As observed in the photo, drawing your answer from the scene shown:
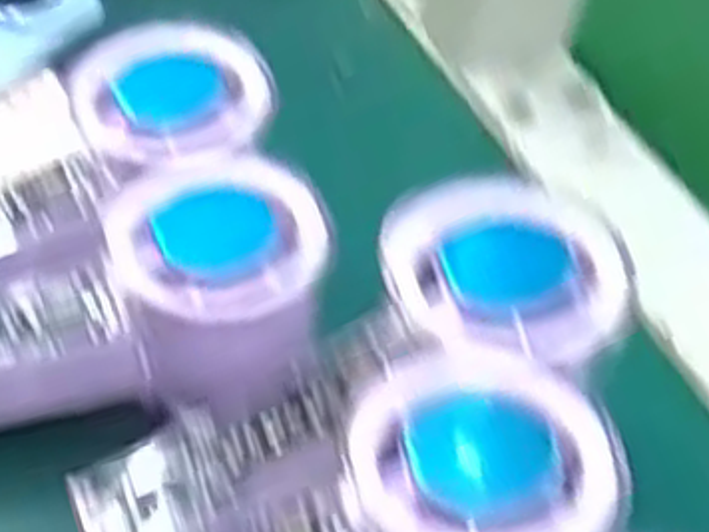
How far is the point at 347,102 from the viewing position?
18.59 inches

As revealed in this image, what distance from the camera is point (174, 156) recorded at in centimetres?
35.3

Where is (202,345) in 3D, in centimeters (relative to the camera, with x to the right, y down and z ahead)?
(-3.9, 2.0, 32.5)

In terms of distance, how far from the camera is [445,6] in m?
0.500

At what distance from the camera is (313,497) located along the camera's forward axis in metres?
0.302

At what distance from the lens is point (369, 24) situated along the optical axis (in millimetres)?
480

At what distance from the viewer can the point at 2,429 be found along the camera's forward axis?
34.0 cm

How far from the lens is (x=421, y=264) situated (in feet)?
1.116

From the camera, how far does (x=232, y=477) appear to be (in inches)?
12.18

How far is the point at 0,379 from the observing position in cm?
32.9

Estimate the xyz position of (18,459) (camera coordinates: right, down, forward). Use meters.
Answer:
(-0.092, 0.054, 0.347)
